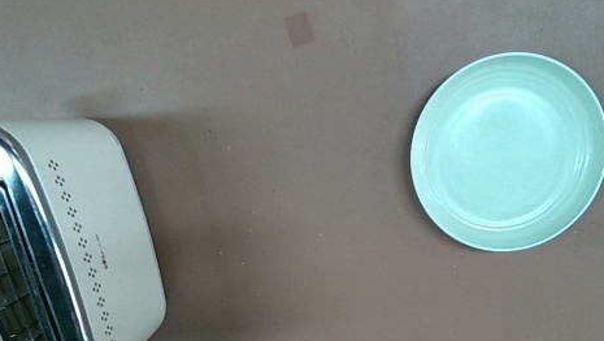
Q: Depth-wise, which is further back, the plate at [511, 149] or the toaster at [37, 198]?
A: The plate
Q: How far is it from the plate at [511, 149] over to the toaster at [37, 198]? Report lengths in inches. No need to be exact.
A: 17 inches
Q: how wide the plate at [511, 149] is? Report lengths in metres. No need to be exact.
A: 0.20 metres
